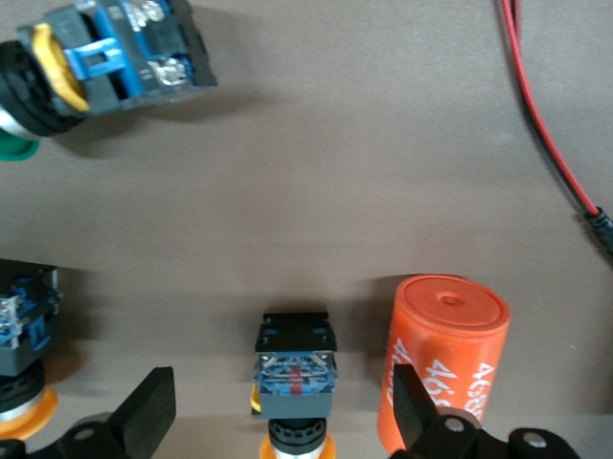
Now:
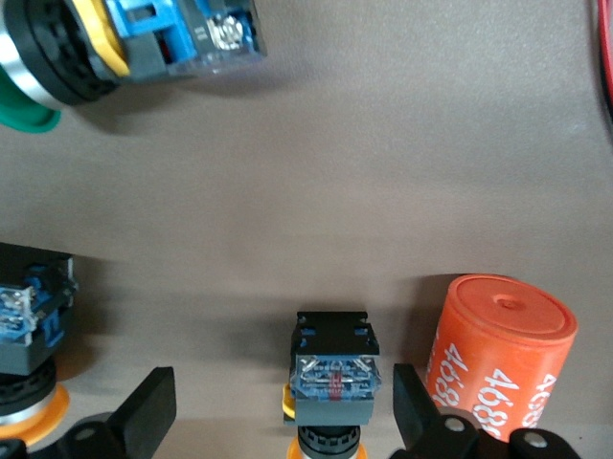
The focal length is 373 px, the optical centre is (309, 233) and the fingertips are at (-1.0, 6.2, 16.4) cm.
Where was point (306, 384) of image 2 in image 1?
[267, 379]
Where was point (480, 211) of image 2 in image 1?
[425, 216]
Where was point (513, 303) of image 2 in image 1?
[455, 299]
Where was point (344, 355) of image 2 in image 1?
[301, 351]
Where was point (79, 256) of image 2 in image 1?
[62, 268]
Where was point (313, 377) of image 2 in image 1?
[274, 372]
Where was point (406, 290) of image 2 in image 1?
[362, 291]
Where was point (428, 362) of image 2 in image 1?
[385, 357]
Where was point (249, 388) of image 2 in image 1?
[222, 385]
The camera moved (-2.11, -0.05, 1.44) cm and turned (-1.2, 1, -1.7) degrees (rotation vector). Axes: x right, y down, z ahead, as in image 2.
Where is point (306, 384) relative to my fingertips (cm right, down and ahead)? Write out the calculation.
Same point in image 1: (267, 379)
Lens distortion: small
Without the rotation = (267, 379) rotated by (1.2, -1, 1.7) degrees = (257, 369)
Shift in x = 257 - 306 = -49 px
Pixels from centre = 257 - 309 = -52 px
Depth = (focal length * move right - pixels from centre * move ahead) / shift = (373 * (-2.11) - (-52) * 1.44) / (-49) = (-787.03 - (-74.88)) / (-49) = -712.15 / (-49) = 14.5 cm
Right of the camera = (x - centre x) * depth / focal length = (306 - 309) * 14.5 / 373 = -0.1 cm
Down from the camera = (y - centre y) * depth / focal length = (384 - 233) * 14.5 / 373 = 5.9 cm
Offset = (right, down, depth) - fingertips = (-0.1, 5.9, 14.5) - (-1.0, 6.2, 16.4) = (0.9, -0.3, -1.9) cm
Between the fingers? yes
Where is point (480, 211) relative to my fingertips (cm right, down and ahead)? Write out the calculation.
Same point in image 1: (425, 216)
Lens distortion: small
Without the rotation = (425, 216) rotated by (1.2, -1, 1.7) degrees = (419, 212)
Shift in x = 419 - 480 = -61 px
Pixels from centre = 419 - 309 = 110 px
Depth = (focal length * move right - pixels from centre * move ahead) / shift = (373 * (-2.11) - 110 * 1.44) / (-61) = (-787.03 - 158.4) / (-61) = -945.43 / (-61) = 15.5 cm
Right of the camera = (x - centre x) * depth / focal length = (480 - 309) * 15.5 / 373 = 7.1 cm
Down from the camera = (y - centre y) * depth / focal length = (211 - 233) * 15.5 / 373 = -0.9 cm
Offset = (right, down, depth) - fingertips = (7.1, -0.9, 15.5) - (-1.0, 6.2, 16.4) = (8.1, -7.1, -0.9) cm
Between the fingers? no
